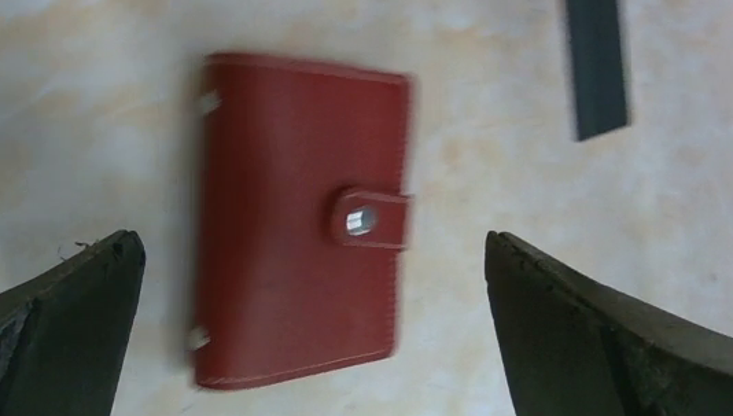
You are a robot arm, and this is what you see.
the depth at the spot at pixel (x=326, y=282) in inches? Just the number.
Answer: 7.8
the depth at the spot at pixel (x=117, y=269) in inches? Just the number.
Answer: 5.0
the depth at the spot at pixel (x=129, y=198) in inches? Just the number.
Answer: 6.9
the depth at the spot at pixel (x=136, y=0) in inches? Just the number.
Answer: 6.7
the depth at the spot at pixel (x=450, y=137) in inches? Just the number.
Answer: 10.1
